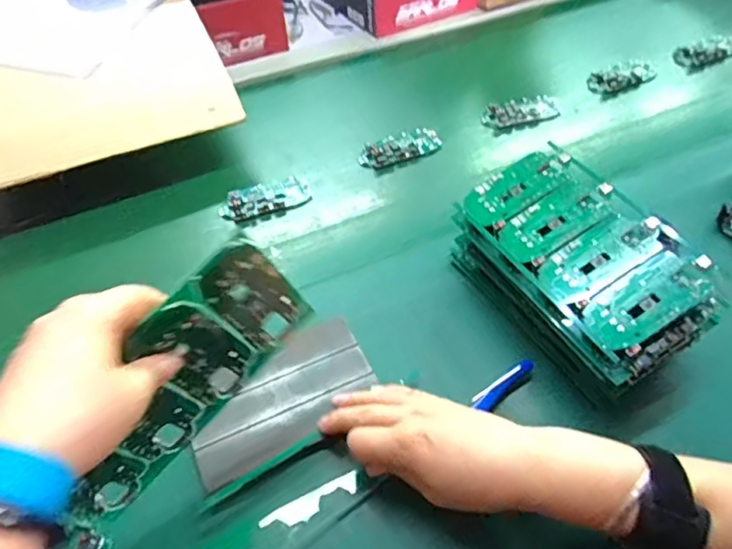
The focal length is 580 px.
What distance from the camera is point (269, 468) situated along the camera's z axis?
1.390 ft

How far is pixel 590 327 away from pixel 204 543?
1.014 feet

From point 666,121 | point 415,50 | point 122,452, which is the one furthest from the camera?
point 415,50

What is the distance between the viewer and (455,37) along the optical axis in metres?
0.925

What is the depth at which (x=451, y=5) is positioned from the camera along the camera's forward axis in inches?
34.93

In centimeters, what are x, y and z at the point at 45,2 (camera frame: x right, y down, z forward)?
(-44.8, -38.0, 80.5)

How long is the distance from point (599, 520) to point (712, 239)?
345 millimetres

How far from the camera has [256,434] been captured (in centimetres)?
43.5

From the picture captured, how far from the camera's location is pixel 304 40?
88.1cm

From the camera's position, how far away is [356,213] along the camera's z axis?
2.022 ft

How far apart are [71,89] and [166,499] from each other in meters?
0.479

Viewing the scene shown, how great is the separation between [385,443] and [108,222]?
1.537 feet

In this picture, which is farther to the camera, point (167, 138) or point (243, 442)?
point (167, 138)

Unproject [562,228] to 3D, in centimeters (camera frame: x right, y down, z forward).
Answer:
(15.9, -3.8, 46.7)

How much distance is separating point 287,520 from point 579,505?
7.68 inches

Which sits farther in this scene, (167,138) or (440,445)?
(167,138)

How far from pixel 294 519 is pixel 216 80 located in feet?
1.573

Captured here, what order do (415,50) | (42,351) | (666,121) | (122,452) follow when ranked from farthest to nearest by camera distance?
(415,50)
(666,121)
(122,452)
(42,351)

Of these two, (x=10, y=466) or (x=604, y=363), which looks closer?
(x=10, y=466)

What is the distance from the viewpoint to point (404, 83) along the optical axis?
0.960 meters

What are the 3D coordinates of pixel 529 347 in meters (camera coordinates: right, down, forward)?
(0.138, 0.061, 0.484)

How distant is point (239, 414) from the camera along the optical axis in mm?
445

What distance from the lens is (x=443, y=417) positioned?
1.260 ft
